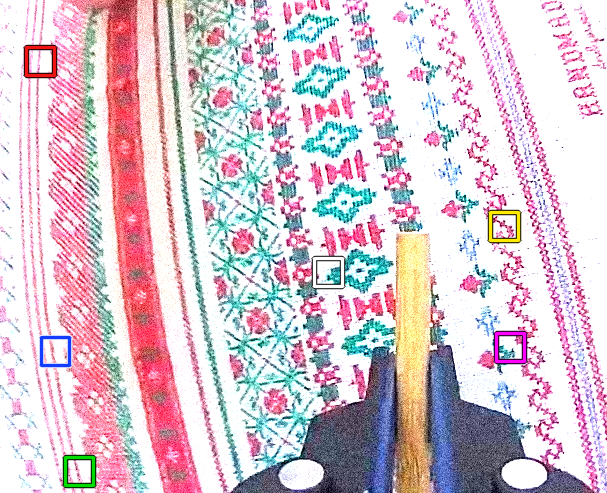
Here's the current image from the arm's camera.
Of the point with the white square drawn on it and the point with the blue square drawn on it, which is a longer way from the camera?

The point with the blue square drawn on it is the more distant one.

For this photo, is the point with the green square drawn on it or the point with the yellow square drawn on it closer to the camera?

the point with the yellow square drawn on it

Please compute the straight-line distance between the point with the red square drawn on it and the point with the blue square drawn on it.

Estimated: 11.2 cm.

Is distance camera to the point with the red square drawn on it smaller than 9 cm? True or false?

false

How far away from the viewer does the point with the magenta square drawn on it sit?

I'd say 12.7 cm.

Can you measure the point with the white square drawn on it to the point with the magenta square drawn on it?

Somewhere around 5.0 cm.

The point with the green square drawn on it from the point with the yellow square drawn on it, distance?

Around 15.6 cm, point to point.

